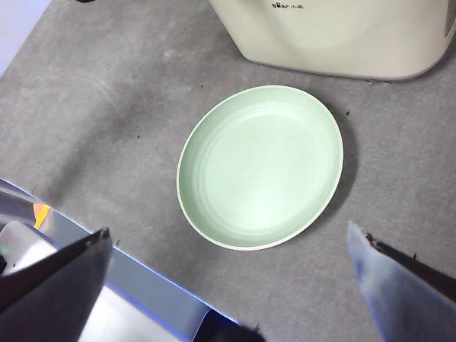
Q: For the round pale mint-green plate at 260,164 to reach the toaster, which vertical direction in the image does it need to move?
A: up
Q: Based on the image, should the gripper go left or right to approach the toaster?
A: right
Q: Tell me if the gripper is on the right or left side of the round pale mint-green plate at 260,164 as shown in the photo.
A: left
